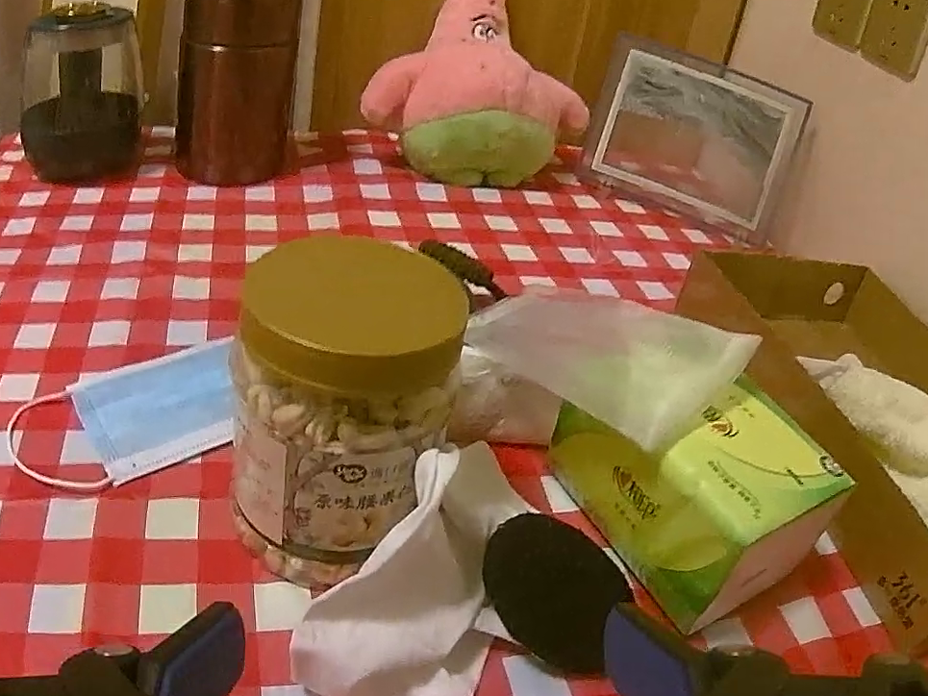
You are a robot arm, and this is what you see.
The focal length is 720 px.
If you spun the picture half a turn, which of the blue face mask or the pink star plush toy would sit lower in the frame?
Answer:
the pink star plush toy
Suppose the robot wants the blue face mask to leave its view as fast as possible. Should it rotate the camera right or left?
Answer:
right
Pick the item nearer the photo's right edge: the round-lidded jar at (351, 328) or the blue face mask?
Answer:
the round-lidded jar
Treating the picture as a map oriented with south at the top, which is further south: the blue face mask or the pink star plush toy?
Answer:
the pink star plush toy
